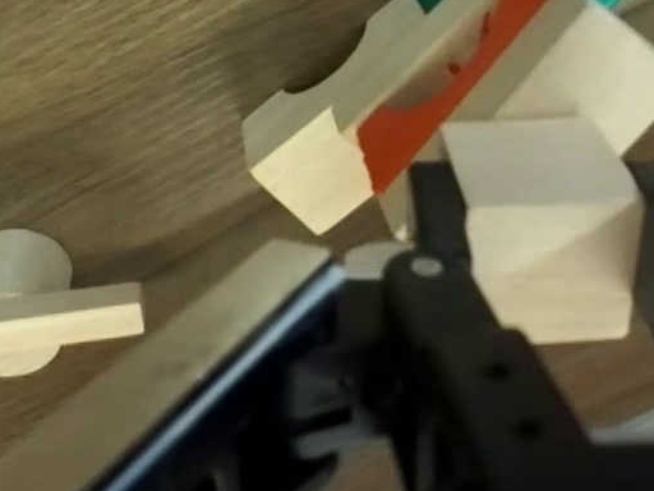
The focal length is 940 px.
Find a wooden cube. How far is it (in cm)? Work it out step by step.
Pixel: (543, 169)
Opposite edges: (529, 118), (583, 341)
Size in pixels = sqrt((583 - 529)^2 + (341 - 118)^2) = 229 px
Actual size: about 4.2 cm
Distance from the camera = focal length * actual size / size in pixels = 940 * 4.2 / 229 = 17.2 cm
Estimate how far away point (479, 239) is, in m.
0.152
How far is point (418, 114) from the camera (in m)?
0.209
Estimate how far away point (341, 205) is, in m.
0.256
